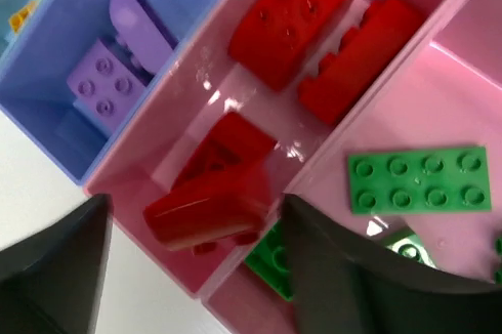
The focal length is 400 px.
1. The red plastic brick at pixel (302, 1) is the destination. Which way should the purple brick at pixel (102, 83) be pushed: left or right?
right
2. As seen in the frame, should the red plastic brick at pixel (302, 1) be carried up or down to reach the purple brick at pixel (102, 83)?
down
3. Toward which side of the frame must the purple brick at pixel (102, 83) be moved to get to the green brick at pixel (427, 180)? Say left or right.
right
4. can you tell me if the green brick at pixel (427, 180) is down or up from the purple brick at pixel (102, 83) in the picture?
down
